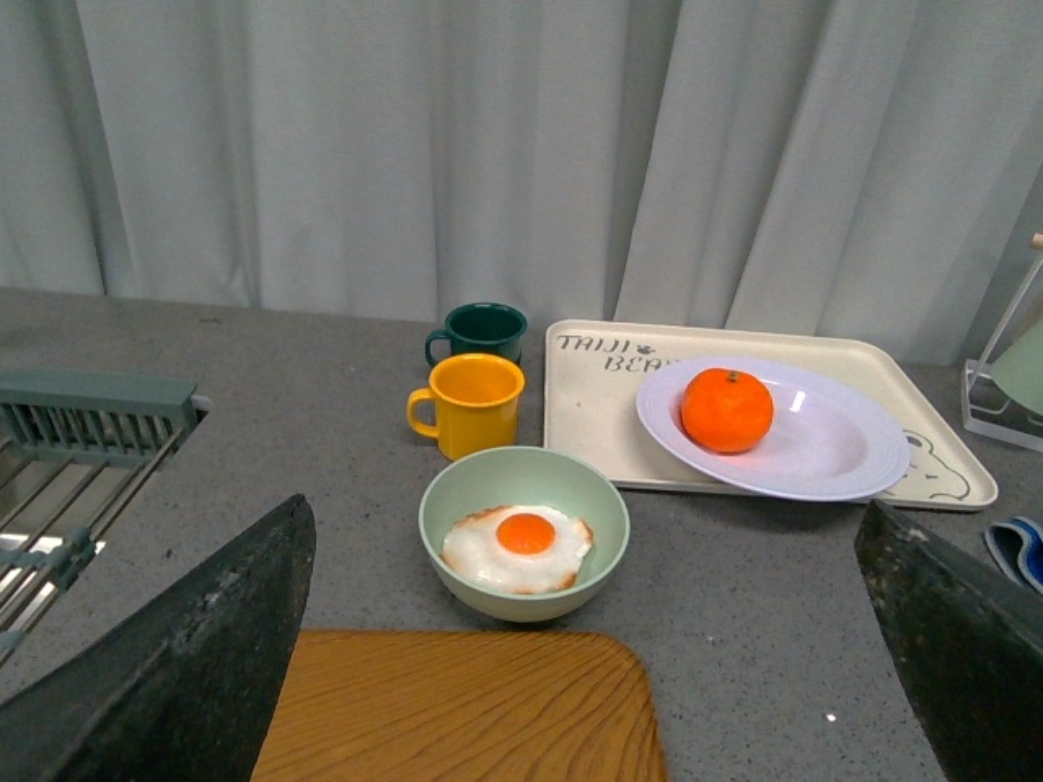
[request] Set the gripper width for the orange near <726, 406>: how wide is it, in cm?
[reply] About 7.4 centimetres
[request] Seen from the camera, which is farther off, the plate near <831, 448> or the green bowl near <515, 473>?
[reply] The plate
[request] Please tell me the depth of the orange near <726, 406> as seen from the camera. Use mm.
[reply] About 529 millimetres
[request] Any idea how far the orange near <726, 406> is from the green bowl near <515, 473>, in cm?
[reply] About 18.7 centimetres
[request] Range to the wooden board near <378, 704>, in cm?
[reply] About 34.5 centimetres
